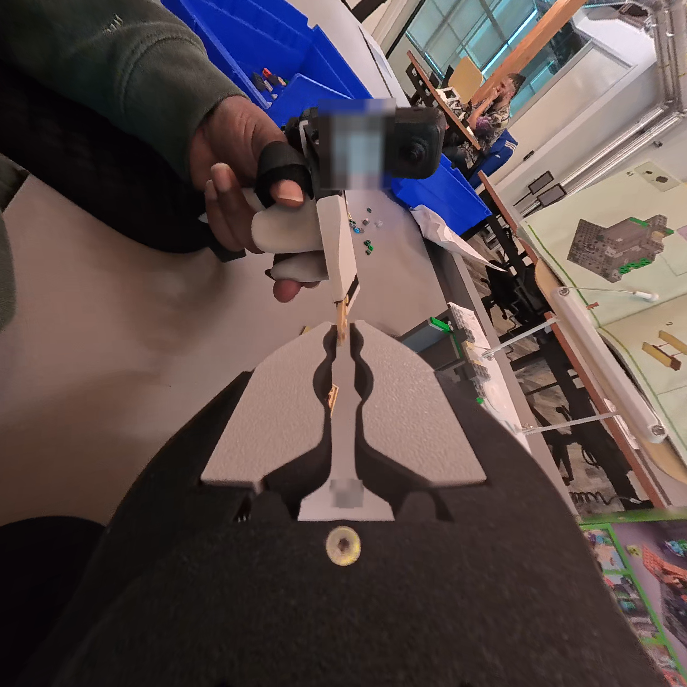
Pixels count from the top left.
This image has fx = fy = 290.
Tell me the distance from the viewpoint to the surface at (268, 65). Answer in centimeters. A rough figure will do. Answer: 53 centimeters
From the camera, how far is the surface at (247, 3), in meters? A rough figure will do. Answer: 0.43 meters
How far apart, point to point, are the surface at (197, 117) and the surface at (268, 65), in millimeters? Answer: 482 millimeters
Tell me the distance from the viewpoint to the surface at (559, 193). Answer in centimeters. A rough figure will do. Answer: 413 centimeters
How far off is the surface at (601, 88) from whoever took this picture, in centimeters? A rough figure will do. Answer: 391 centimeters
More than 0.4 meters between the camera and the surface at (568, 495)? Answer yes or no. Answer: yes
